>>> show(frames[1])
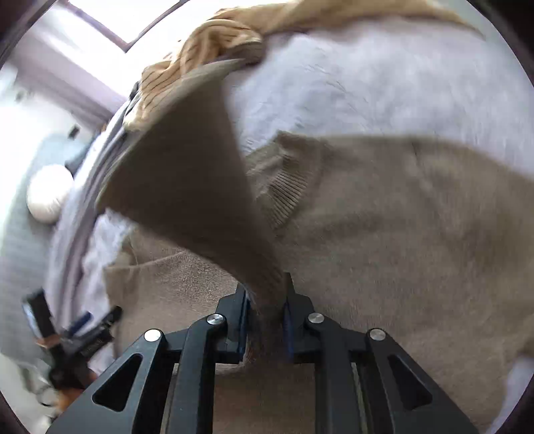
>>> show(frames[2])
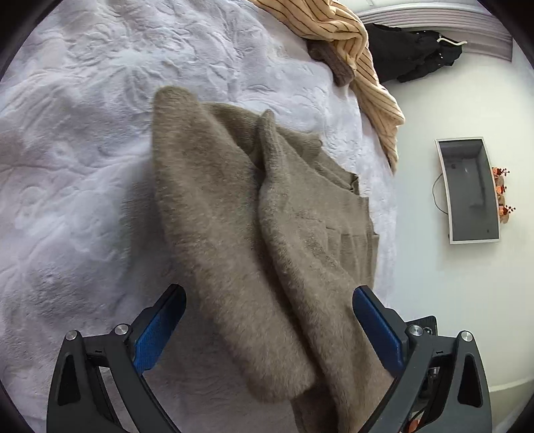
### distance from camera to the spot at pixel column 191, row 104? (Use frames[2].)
4.6 inches

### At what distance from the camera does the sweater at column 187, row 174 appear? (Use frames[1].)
2.0 inches

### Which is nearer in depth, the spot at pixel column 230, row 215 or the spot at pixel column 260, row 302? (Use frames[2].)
The spot at pixel column 260, row 302

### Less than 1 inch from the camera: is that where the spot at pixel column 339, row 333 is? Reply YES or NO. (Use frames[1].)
NO

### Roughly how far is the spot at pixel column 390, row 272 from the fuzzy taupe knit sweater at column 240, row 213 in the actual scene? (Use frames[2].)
25.1 inches

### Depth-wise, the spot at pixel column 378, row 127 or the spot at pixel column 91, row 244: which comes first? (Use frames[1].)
The spot at pixel column 378, row 127

